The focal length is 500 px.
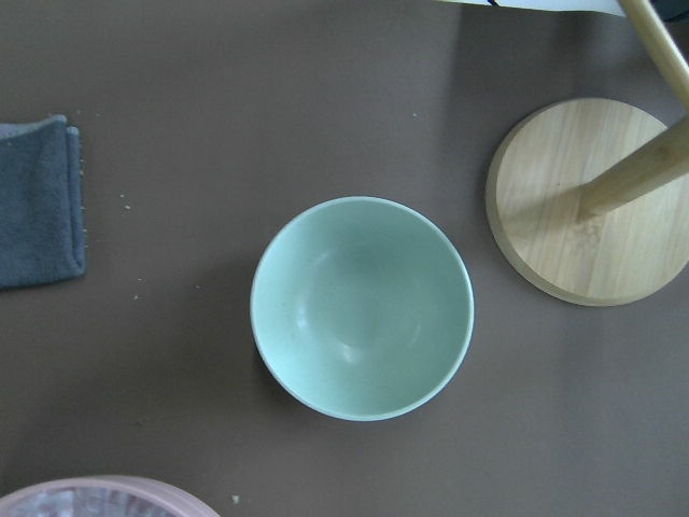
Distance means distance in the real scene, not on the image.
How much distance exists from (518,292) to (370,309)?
106 millimetres

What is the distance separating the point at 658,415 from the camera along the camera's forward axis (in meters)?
0.339

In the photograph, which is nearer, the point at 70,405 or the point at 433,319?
the point at 433,319

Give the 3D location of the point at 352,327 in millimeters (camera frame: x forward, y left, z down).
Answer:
(351, -5, 50)

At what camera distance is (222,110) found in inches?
15.17

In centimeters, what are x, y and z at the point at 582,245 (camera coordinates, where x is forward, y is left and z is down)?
(34.7, -16.5, -0.8)

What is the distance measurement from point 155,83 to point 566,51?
320 mm

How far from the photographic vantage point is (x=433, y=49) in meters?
0.386

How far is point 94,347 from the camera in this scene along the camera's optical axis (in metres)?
0.362

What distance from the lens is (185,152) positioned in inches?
15.01

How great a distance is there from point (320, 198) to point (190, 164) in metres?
0.104

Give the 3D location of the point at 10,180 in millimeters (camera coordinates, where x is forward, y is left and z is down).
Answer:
(374, 253, -58)

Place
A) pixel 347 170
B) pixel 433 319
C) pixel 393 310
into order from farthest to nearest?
pixel 347 170 → pixel 393 310 → pixel 433 319

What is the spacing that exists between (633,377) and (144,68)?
0.430 metres

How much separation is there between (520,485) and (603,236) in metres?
0.180

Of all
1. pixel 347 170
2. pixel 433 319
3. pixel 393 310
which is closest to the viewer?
pixel 433 319

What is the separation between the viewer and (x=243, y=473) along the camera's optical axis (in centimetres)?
34.4

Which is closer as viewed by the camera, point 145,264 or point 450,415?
point 450,415

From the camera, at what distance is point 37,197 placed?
0.366 metres

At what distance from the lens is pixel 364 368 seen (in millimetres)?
342

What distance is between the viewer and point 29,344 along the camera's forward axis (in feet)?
1.195

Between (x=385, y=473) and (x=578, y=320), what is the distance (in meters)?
0.172
